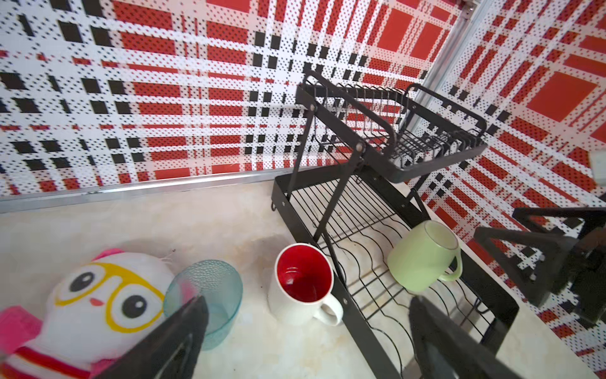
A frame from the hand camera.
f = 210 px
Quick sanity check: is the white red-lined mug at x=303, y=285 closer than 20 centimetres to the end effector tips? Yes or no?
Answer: No
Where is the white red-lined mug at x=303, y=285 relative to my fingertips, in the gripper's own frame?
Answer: Left: 0.4 centimetres, down: 20.8 centimetres, forward: 18.4 centimetres
